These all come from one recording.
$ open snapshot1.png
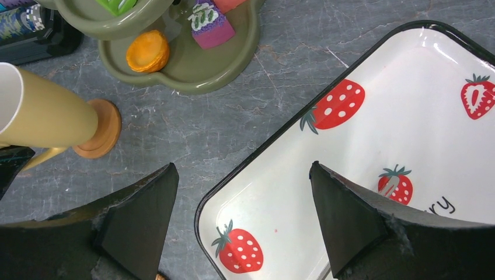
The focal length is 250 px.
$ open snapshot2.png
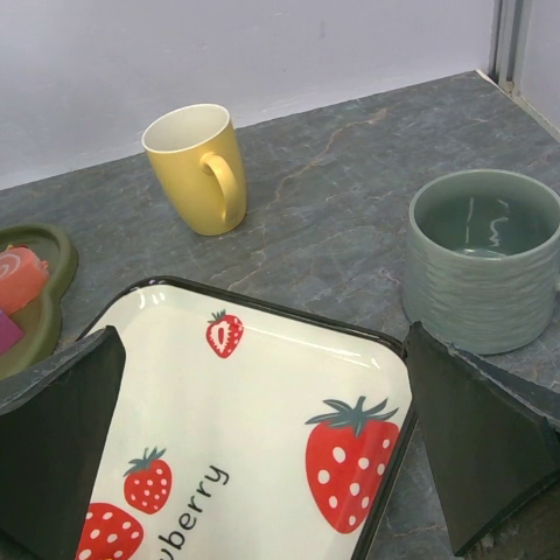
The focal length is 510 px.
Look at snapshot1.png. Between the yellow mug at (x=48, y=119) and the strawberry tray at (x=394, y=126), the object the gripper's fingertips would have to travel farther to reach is the yellow mug.
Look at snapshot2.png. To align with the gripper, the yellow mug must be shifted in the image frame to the right.
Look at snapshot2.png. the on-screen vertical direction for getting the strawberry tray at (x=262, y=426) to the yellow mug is up
